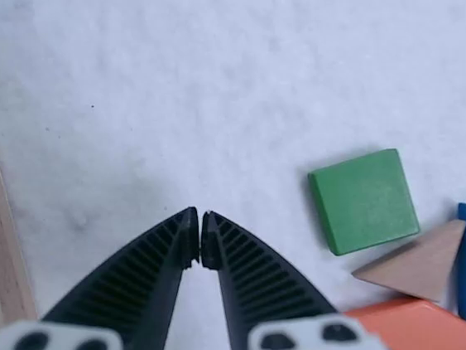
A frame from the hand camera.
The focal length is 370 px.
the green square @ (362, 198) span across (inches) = 1.5
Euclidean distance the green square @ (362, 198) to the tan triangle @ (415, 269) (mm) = 39
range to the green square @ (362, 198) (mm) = 159
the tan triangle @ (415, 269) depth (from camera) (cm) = 16.1
